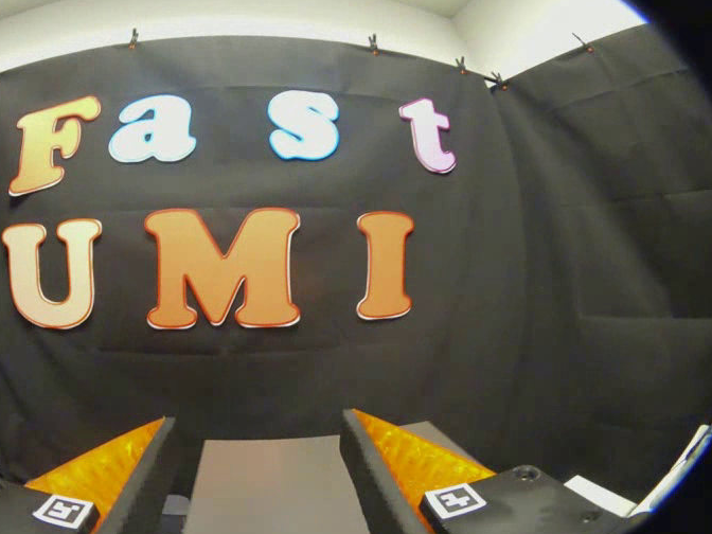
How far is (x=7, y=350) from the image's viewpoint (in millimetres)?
513

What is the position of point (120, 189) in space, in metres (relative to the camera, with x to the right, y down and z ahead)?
(-0.529, -0.218, 0.632)

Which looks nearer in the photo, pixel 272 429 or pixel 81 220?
pixel 81 220

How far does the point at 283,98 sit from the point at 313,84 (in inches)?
4.26

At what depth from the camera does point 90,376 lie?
1.979 ft

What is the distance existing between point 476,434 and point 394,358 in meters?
0.519

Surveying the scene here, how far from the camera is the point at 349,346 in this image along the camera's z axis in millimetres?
824

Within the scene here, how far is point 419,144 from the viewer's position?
2.984 feet

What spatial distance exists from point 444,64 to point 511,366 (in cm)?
119.0

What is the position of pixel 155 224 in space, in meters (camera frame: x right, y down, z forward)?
(-0.439, -0.115, 0.659)

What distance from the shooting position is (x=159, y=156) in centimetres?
66.5

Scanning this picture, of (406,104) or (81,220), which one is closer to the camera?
(81,220)

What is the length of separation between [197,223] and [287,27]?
80.1cm

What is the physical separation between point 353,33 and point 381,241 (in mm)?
820

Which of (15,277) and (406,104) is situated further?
(406,104)

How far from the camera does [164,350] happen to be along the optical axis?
67.0cm

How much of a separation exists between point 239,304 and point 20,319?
1.966 ft

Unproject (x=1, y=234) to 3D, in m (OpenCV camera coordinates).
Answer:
(-0.876, -0.110, 0.506)

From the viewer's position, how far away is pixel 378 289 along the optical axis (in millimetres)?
849

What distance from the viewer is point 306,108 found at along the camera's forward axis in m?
0.799

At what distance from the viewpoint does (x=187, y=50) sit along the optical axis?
685 millimetres
